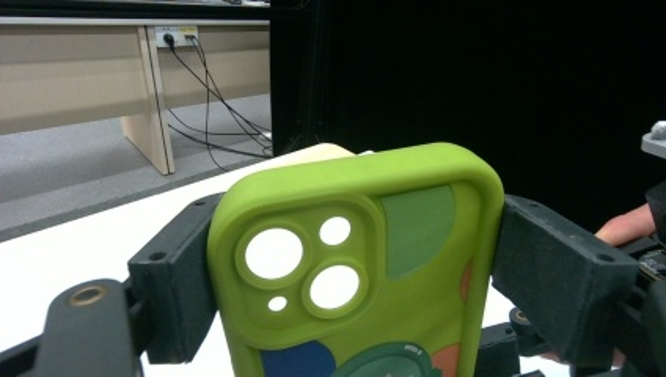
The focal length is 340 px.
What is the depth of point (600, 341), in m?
0.069
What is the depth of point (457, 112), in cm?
103.1
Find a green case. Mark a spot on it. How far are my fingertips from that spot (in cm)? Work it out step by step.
Where the fingertips would meet: pixel (363, 208), depth: about 11.2 cm
Green case: pixel (352, 237), depth: about 8.1 cm
Forward = object depth - fingertip depth = 8.1 - 11.2 = -3.1 cm
Right of the fingertips: about -0.5 cm
Down from the fingertips: about 0.5 cm
Total distance = sqrt(forward^2 + right^2 + down^2) = sqrt((-3.1)^2 + (-0.5)^2 + 0.5^2) = 3.2 cm
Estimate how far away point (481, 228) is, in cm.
8.7
